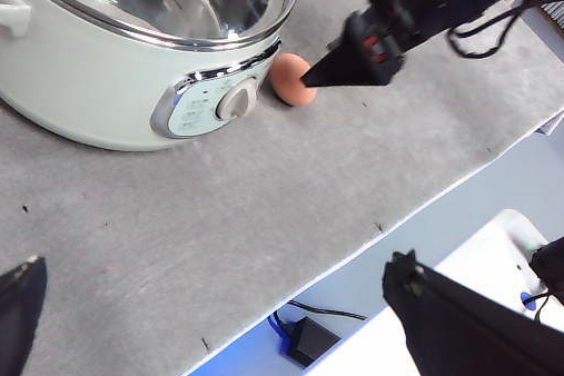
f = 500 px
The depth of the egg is 19.9 in.
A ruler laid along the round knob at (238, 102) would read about 1.5 in.
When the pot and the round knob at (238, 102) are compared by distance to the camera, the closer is the round knob.
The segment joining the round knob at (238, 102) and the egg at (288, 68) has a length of 5.9 in.
